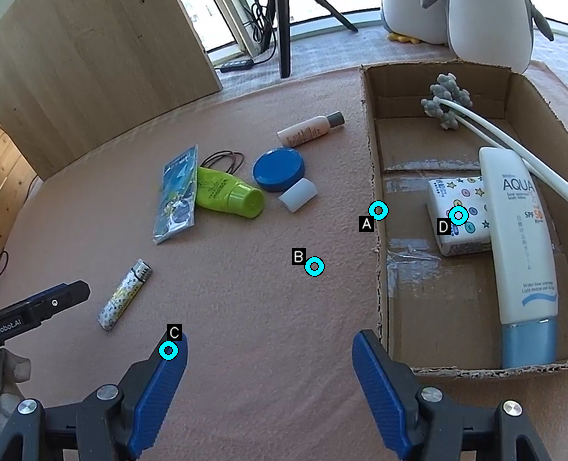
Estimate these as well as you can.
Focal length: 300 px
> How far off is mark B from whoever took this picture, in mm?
~225 mm
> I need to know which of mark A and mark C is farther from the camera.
mark A
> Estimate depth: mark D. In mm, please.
~175 mm
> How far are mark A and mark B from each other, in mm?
~77 mm
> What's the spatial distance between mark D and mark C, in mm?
~184 mm
